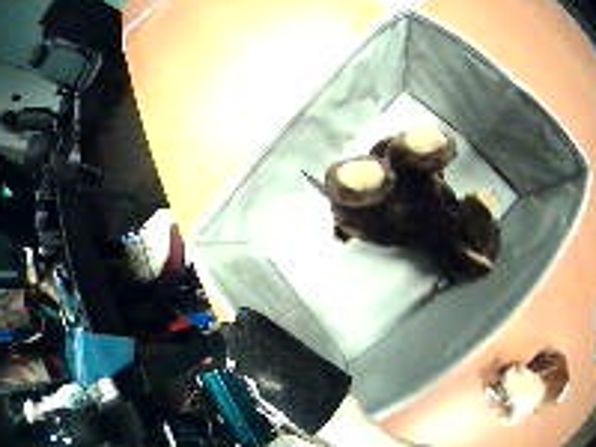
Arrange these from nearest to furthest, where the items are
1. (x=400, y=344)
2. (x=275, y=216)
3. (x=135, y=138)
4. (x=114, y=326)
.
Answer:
(x=400, y=344), (x=275, y=216), (x=114, y=326), (x=135, y=138)

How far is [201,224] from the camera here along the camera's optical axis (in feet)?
0.66

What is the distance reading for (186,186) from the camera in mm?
432

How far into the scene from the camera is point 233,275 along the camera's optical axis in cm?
22.6

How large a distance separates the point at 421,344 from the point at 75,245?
838 millimetres

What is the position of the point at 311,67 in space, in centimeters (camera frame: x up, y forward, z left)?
(28.3, 36.2, -3.7)

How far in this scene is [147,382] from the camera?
39.6 cm

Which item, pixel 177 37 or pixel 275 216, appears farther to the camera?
pixel 177 37

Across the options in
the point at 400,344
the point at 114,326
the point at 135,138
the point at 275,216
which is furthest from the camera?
the point at 135,138

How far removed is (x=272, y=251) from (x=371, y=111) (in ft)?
0.79

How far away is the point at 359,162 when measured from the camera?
17.9cm

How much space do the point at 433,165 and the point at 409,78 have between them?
0.585ft

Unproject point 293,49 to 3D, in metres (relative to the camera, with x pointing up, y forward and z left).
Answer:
(0.343, 0.377, -0.009)

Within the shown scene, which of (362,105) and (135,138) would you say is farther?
(135,138)

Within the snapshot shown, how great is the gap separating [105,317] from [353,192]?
66.7 centimetres

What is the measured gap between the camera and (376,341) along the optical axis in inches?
10.92

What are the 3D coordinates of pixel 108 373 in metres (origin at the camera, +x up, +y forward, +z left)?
(-0.343, 0.311, 0.397)

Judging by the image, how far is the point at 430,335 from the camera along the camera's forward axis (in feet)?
0.62

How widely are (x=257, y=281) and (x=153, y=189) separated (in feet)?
5.62

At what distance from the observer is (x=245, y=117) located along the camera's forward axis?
39.6 centimetres

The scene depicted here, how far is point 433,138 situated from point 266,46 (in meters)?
0.42

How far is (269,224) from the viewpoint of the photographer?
1.050 feet

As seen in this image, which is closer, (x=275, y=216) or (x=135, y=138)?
(x=275, y=216)
